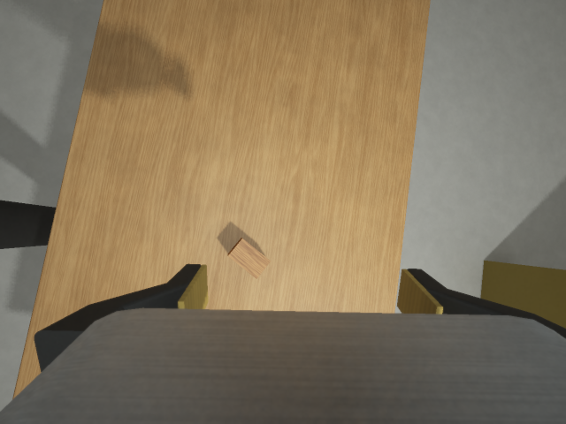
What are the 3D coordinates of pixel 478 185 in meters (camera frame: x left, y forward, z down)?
(-0.975, 1.435, -0.135)

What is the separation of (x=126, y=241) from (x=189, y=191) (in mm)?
109

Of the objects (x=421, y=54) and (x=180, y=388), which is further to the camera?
(x=421, y=54)

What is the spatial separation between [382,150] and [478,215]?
1246mm

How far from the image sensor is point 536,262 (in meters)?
1.471

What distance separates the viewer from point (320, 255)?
1.464 ft

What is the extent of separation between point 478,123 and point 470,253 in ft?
2.166

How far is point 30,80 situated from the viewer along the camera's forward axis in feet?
3.582

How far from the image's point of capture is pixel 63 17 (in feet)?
3.698

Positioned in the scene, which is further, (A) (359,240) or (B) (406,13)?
(B) (406,13)

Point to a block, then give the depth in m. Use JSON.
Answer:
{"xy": [248, 258], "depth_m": 0.384}

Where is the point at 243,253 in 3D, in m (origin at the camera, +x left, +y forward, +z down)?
(0.052, 0.383, 0.056)

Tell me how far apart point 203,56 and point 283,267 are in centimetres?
34.0

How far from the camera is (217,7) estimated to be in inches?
17.33

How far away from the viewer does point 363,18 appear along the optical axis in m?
0.486

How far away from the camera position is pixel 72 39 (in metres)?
1.129

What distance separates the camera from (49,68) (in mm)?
1106

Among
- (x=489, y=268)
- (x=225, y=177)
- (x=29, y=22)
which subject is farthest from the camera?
(x=489, y=268)
